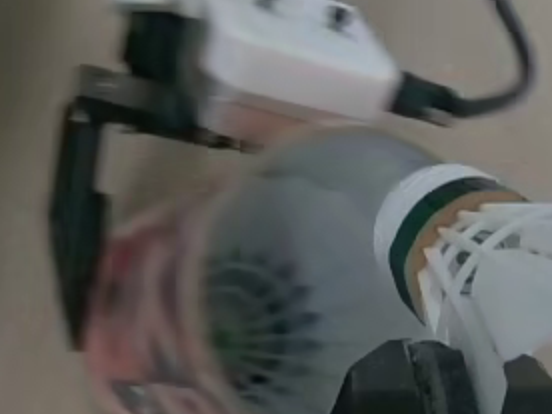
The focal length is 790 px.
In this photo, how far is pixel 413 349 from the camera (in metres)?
0.077

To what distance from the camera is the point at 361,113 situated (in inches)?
8.05

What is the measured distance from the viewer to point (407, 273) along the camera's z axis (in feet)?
0.342

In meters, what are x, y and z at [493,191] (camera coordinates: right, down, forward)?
(0.030, -0.002, 0.106)

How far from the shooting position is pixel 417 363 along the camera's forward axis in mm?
75

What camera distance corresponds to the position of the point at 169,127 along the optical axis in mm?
231

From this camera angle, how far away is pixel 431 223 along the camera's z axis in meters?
0.104

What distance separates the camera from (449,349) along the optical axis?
7.7 centimetres

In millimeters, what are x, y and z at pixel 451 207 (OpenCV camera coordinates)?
(24, 0, 104)

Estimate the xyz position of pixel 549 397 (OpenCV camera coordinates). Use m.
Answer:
(0.025, 0.017, 0.068)

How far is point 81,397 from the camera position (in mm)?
256

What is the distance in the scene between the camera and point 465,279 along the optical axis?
0.290 feet
